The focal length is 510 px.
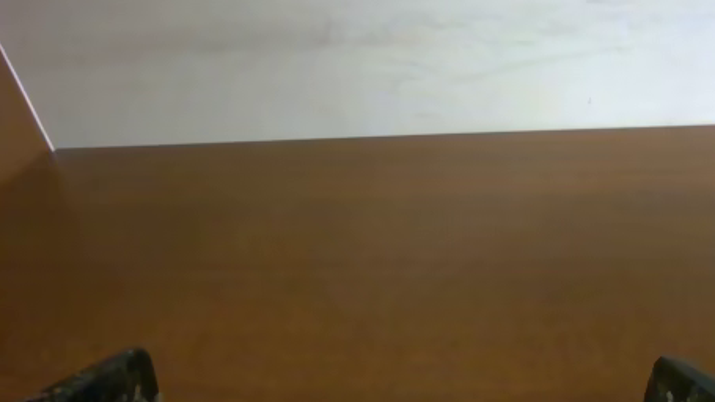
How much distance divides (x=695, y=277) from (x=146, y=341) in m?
0.392

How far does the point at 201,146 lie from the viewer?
67.8 centimetres

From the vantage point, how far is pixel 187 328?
1.240ft

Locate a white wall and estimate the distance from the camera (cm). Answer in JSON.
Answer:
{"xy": [456, 24], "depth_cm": 55.2}

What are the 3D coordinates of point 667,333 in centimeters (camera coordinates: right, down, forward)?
(19.7, 8.5, 30.5)

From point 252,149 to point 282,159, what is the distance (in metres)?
0.056

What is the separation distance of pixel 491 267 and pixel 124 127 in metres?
0.529

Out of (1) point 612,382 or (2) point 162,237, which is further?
(2) point 162,237

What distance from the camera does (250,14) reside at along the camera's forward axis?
1.936 ft

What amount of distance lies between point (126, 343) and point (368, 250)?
0.188m

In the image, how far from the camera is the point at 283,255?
440 millimetres

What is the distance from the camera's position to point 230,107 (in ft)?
2.143

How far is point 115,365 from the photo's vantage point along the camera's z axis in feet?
0.284

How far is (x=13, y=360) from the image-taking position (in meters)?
0.376

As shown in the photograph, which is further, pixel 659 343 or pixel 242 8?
pixel 242 8

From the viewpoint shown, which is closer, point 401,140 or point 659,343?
point 659,343

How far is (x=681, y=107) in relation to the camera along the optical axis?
54.8cm

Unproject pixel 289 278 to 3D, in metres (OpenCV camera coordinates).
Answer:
(-0.052, 0.061, 0.412)
